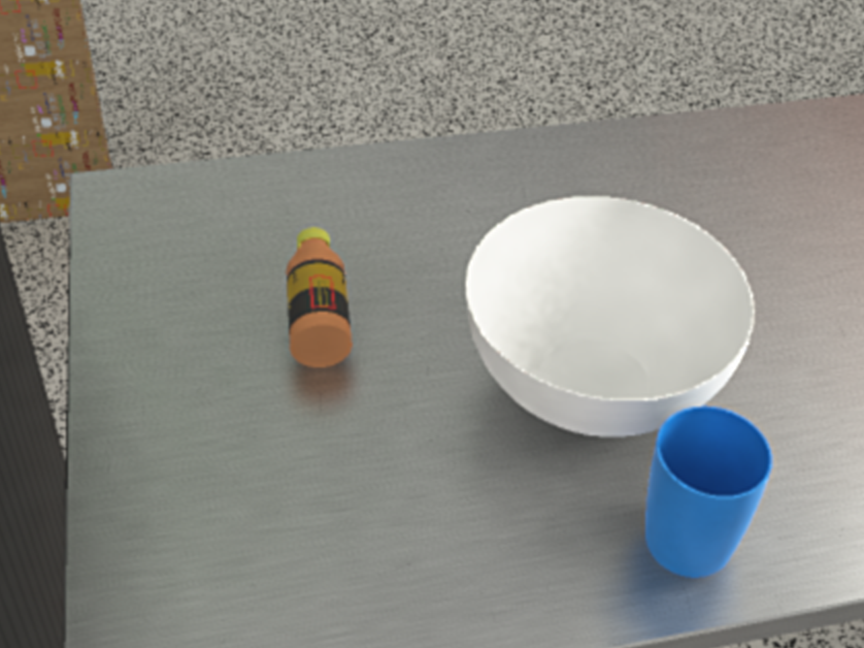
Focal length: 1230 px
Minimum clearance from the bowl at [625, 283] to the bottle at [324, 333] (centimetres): 11 cm
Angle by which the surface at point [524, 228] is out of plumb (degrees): 8°
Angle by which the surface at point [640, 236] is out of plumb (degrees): 15°
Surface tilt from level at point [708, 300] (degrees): 65°
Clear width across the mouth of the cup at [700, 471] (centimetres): 8 cm
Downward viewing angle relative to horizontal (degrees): 46°
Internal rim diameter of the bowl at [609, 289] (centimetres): 23 cm
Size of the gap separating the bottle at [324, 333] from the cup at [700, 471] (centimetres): 28 cm
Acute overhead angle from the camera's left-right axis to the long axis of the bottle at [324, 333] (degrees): 83°
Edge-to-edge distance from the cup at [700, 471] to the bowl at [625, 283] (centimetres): 1 cm
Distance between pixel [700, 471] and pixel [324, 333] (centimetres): 32 cm
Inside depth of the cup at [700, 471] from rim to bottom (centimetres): 10 cm
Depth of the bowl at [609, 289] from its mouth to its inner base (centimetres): 11 cm
